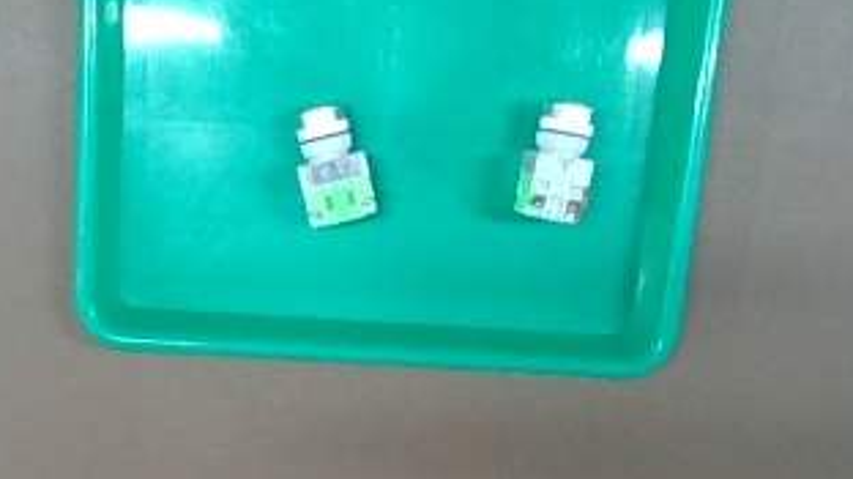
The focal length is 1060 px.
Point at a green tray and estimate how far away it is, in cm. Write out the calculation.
Pixel: (438, 23)
Endpoints: (76, 103), (707, 141)
Size in pixels = √((707 − 76)² + (141 − 103)²) = 632 px
True size ≈ 33.7 cm
Depth = focal length × true size / size in pixels = 1060 × 33.7 / 632 = 56.5 cm
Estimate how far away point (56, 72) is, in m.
0.581
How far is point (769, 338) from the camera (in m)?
0.618
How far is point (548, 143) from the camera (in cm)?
56.1
